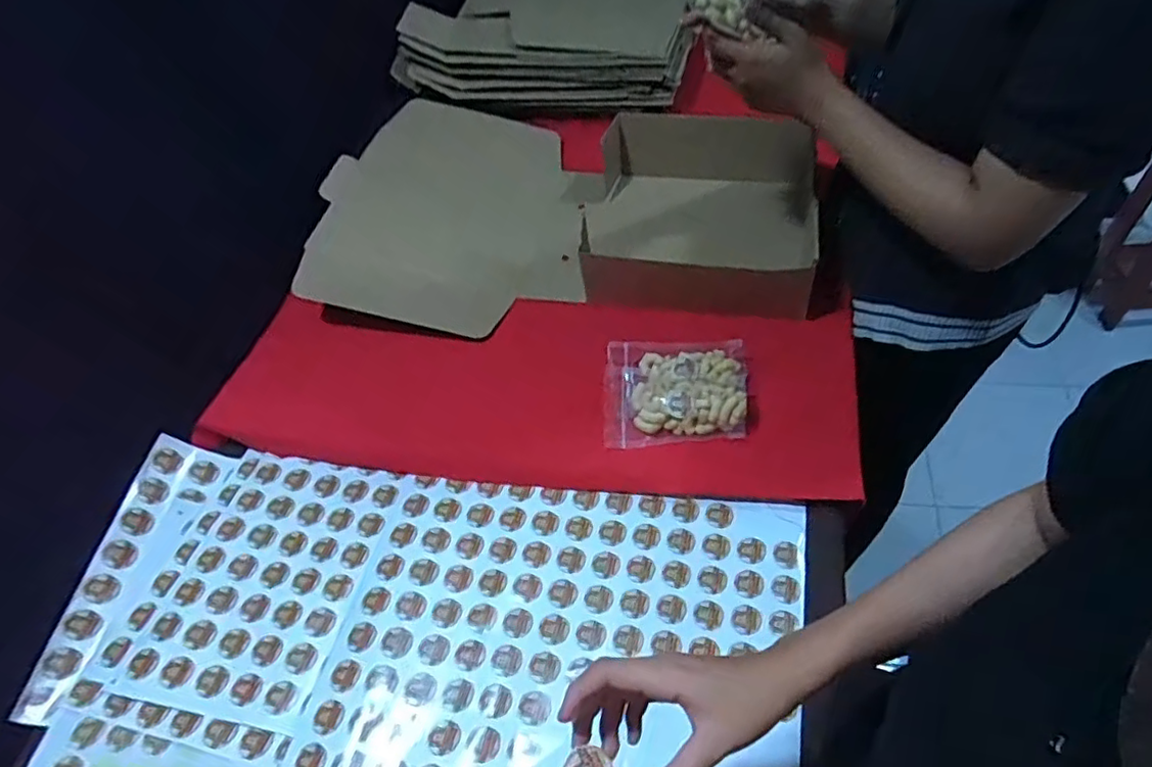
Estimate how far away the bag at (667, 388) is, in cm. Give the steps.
Endpoints: (605, 394), (749, 394)
Real span ≈ 17.2 cm
Apparent span = 749 − 605 = 144 px
Focal length ≈ 630 px
Depth = focal length × real span / apparent span = 630 × 17.2 / 144 = 75.2 cm
